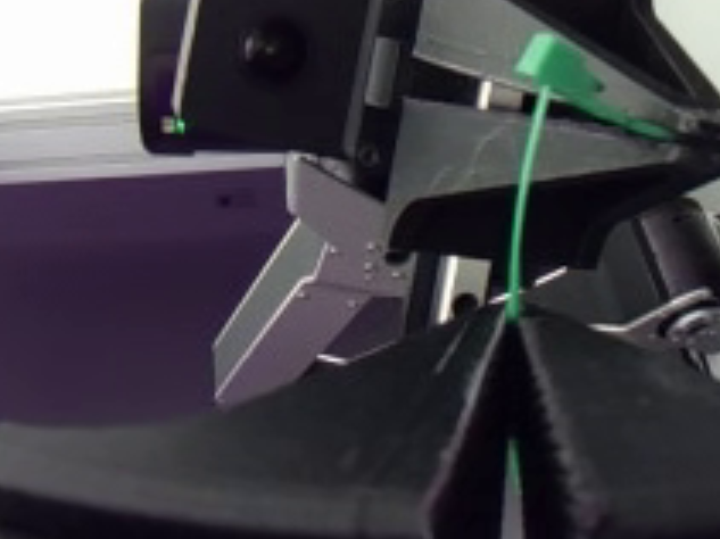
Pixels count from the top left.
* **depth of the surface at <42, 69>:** 73.8cm
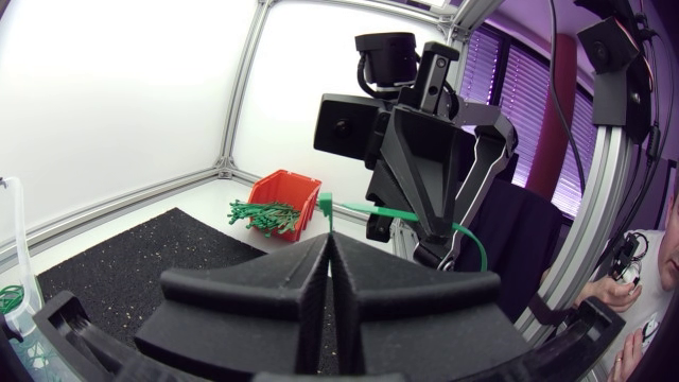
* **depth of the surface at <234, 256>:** 45.7cm
